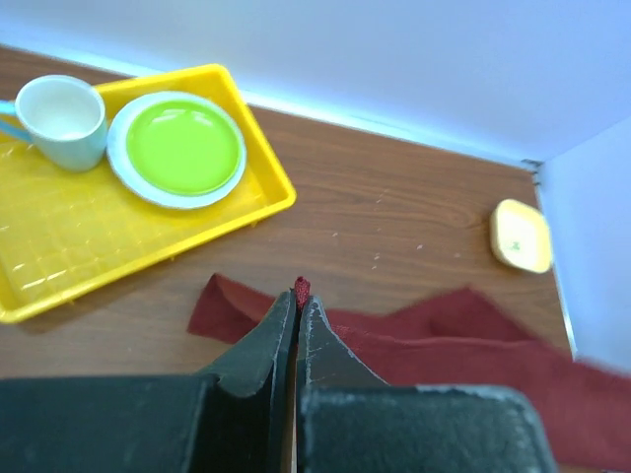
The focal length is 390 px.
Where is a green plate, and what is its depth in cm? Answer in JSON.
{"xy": [184, 150], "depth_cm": 54.9}
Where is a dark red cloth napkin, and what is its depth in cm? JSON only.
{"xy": [448, 339], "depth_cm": 63.1}
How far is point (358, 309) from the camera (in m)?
0.616
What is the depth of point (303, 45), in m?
0.591
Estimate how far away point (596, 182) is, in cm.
81.4
